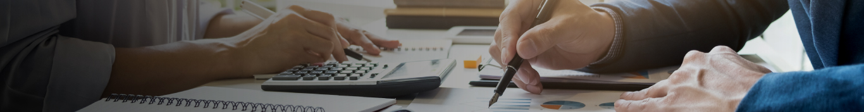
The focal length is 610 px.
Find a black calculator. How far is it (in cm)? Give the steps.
Location: (363, 78)
Edge pixels: (261, 85), (448, 73)
Size in the image = √((448 − 261)² + (85 − 73)²) = 187 px
Physical size ≈ 17.0 cm
Depth = focal length × physical size / size in the image = 610 × 17.0 / 187 = 55.5 cm
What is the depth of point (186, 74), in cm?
65.4
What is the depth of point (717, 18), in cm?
68.6
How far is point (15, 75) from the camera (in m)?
0.568
